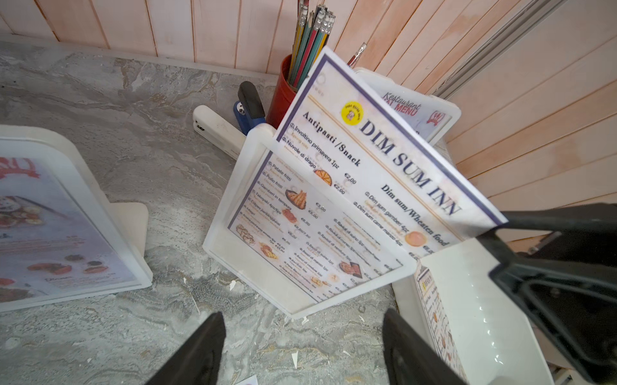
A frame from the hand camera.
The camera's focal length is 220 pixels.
Distance and direction, both horizontal and vertical, from the gripper's aim to the menu located at (366, 174)?
A: 4.3 cm right and 3.5 cm up
B: 4.3 cm right and 3.5 cm down
C: 4.3 cm left and 3.5 cm up
D: 4.3 cm left and 3.5 cm down
A: 4.3 cm right and 3.5 cm up
Tell me the distance from the camera to the menu located at (366, 174).
A: 14.6 cm
B: 27.4 cm
C: 51.4 cm
D: 7.8 cm
A: 14.6 cm
